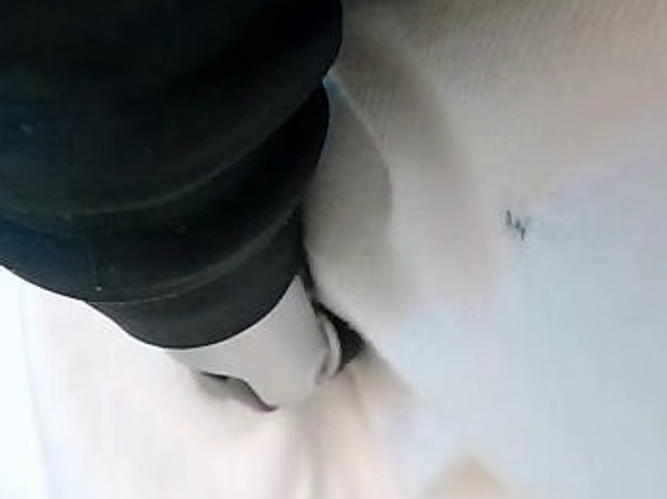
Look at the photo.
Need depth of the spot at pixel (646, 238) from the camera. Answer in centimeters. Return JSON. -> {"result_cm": 7.2}
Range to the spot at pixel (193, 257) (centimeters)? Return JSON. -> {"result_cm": 6.3}
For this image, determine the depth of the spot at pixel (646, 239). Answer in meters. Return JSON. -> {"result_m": 0.072}
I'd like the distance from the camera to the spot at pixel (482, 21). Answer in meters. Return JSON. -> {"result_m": 0.072}
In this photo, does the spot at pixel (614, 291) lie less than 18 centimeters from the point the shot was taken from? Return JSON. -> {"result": true}
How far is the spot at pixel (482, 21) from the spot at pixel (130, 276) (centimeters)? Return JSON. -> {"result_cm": 4.8}
